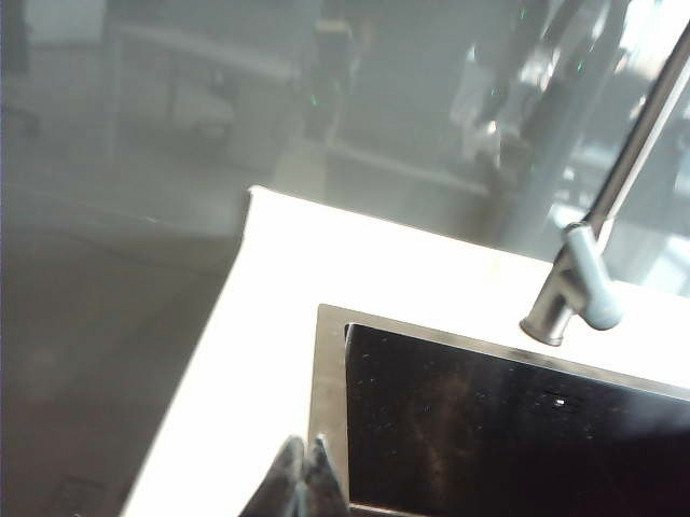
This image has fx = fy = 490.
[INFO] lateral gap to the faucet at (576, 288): 0.205 meters to the right
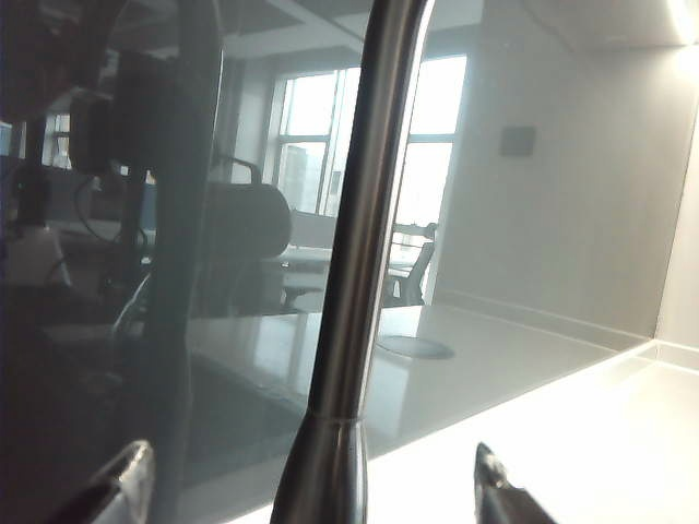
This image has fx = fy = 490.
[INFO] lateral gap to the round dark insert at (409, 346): 0.047 meters to the right
